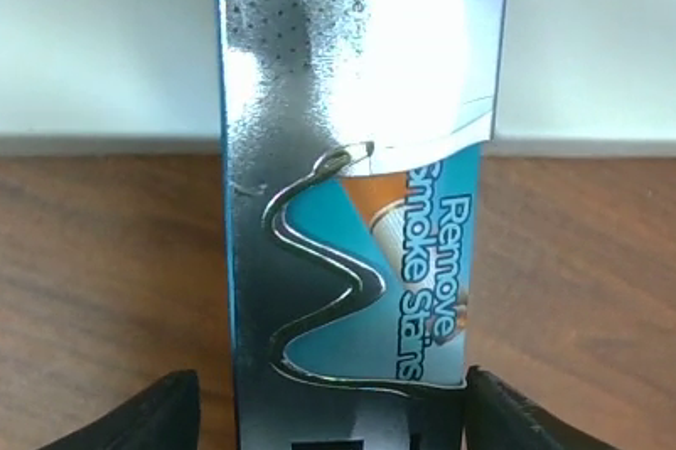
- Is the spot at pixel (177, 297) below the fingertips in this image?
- no
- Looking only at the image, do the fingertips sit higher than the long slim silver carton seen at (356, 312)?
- no
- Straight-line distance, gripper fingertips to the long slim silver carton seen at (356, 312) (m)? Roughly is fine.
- 0.03 meters
